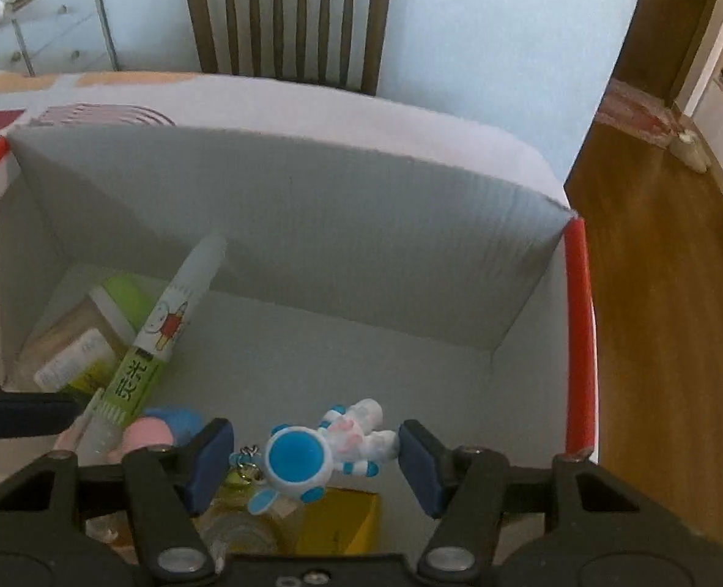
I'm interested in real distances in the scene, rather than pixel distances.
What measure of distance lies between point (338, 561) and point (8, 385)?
24.3 centimetres

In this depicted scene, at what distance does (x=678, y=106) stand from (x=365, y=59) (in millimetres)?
2214

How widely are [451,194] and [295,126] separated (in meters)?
0.214

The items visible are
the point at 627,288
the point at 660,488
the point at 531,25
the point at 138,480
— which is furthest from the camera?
the point at 627,288

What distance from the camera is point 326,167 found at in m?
0.172

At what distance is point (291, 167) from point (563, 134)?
3.473 feet

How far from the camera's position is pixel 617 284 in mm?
1297

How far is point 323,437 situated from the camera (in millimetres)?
131

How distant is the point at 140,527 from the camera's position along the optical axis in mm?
57

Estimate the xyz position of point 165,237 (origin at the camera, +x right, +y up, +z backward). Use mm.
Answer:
(-100, 30, -219)

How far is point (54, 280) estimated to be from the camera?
23.8 cm

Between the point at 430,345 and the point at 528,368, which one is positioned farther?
the point at 430,345

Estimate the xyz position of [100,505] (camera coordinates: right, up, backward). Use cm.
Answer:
(-5.2, -4.3, -7.4)

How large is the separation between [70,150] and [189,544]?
7.87 inches

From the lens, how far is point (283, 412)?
0.211 m

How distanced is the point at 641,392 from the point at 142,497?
133.2 cm

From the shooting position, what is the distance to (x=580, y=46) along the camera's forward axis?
81.7 cm

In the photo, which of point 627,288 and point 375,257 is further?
point 627,288

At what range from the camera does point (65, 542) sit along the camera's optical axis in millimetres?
48

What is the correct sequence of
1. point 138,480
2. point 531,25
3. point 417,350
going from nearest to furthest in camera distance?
point 138,480
point 417,350
point 531,25

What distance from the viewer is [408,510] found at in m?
0.188

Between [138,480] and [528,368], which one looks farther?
[528,368]

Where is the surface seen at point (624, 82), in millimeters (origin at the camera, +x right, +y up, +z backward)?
(1529, 1217, -2087)
